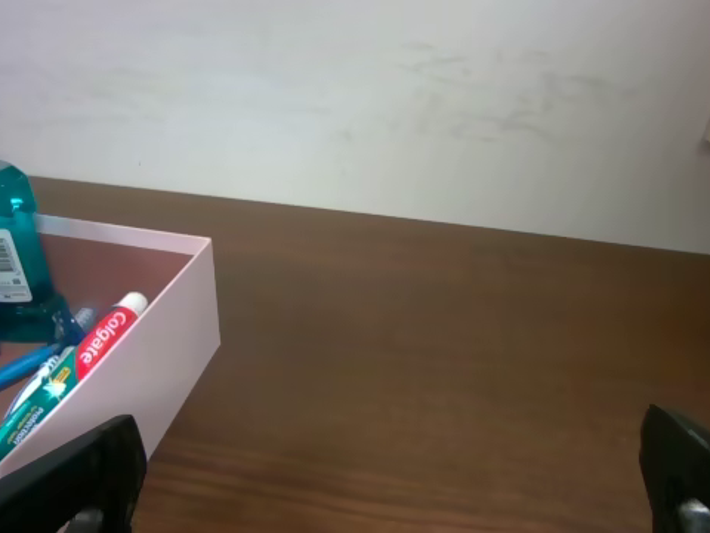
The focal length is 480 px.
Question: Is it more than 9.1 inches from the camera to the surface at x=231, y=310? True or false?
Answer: True

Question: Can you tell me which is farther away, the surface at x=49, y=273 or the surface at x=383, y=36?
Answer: surface at x=383, y=36

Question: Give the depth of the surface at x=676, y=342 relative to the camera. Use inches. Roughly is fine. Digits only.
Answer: 17

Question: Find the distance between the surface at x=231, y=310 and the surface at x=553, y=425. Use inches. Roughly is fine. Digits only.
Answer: 11

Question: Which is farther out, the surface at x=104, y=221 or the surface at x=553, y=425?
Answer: surface at x=104, y=221

